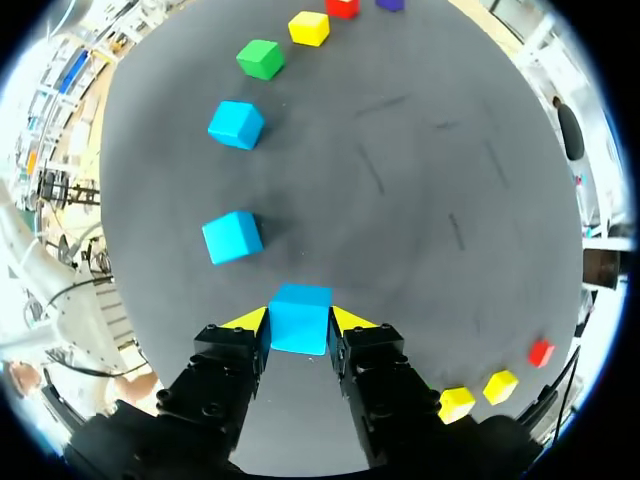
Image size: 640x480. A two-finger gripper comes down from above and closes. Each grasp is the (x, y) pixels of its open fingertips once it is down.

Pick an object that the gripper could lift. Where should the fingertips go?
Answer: [[203, 247], [280, 230]]

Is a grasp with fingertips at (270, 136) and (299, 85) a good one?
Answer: No

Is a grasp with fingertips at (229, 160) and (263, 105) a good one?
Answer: Yes

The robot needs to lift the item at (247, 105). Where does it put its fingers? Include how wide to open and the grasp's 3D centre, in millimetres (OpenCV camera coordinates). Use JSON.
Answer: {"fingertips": [[235, 168], [245, 98]], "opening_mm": 69, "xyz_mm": [-55, -87, 157]}

